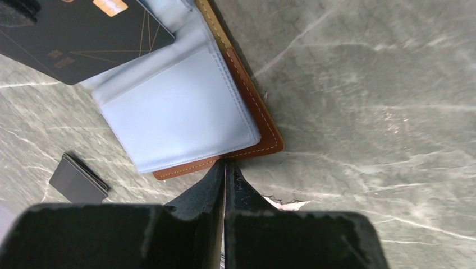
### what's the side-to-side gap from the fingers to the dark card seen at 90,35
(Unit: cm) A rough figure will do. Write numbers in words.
Left: six centimetres.

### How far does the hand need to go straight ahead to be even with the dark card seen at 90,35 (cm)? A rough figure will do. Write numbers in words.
Two centimetres.

